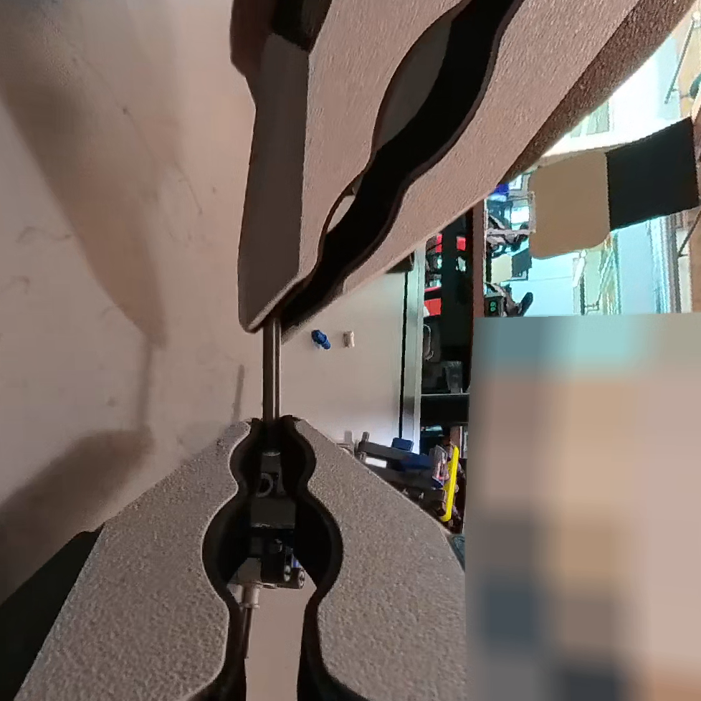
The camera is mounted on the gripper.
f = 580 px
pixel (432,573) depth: 8.4 cm
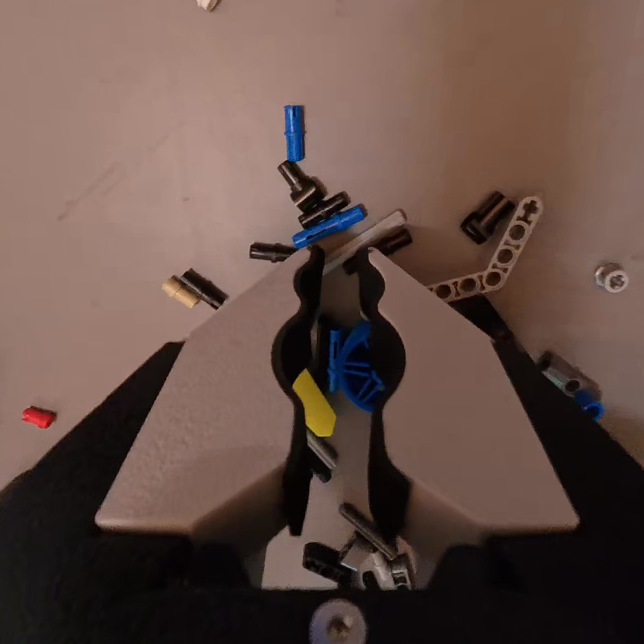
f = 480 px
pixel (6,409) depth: 19.0 cm
